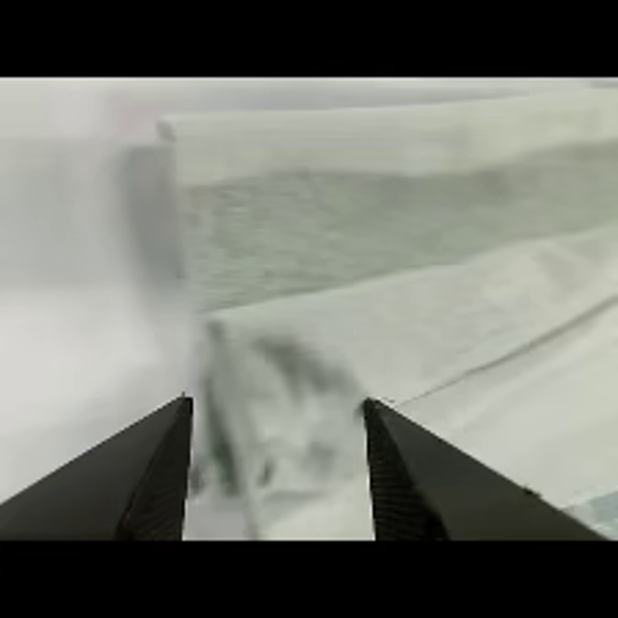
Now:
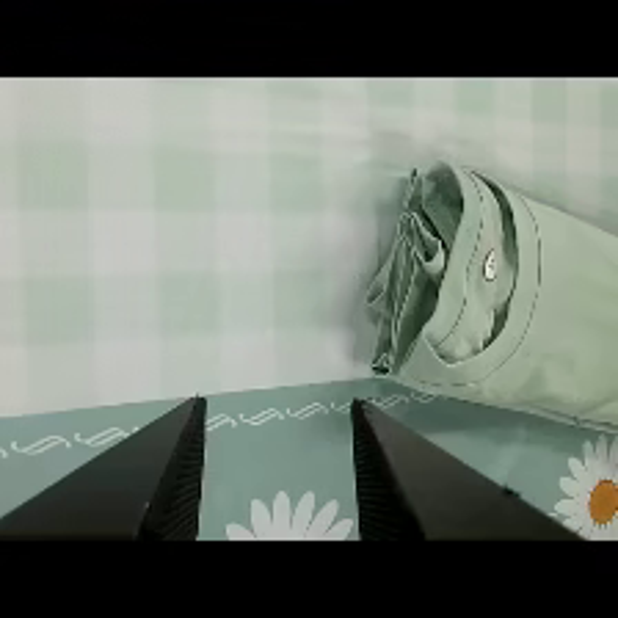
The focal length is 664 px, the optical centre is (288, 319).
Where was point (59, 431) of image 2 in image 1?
out of view
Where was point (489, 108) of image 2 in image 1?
out of view
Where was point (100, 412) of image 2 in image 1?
out of view
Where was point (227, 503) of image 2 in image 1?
out of view
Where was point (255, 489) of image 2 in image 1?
out of view
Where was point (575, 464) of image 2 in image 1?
out of view
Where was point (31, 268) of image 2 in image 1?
out of view
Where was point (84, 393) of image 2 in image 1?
out of view
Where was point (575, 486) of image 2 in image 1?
out of view
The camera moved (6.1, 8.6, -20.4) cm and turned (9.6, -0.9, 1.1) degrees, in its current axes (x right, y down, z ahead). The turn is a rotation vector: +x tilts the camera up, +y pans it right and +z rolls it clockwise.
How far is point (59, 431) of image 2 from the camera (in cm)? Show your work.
In image 1: out of view, so can't triangulate
Depth by eye ≈ 38.2 cm
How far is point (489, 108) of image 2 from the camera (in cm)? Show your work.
In image 1: out of view, so can't triangulate
Depth by eye ≈ 50.5 cm
